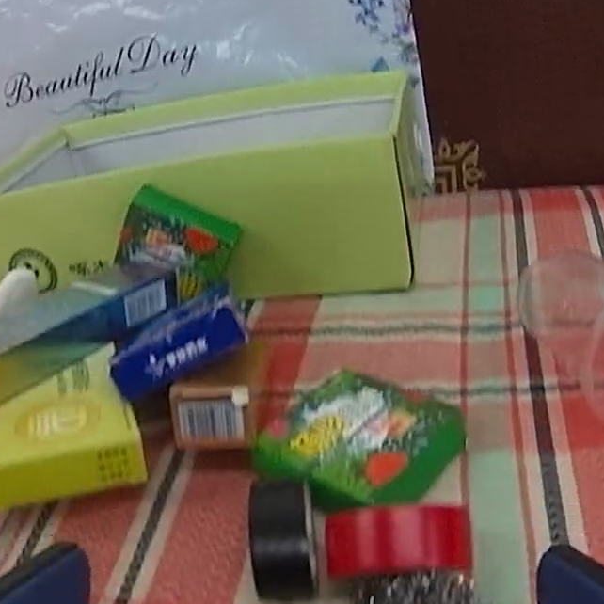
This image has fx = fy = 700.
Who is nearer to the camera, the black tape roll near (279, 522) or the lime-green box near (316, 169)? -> the black tape roll
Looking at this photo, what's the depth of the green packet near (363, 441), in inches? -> 10.3 inches
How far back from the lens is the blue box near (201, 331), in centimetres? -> 26.4 centimetres
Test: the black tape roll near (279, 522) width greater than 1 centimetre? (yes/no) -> yes
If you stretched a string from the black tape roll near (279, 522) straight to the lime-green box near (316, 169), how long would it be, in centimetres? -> 19.0 centimetres
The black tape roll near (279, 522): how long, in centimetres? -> 4.0 centimetres
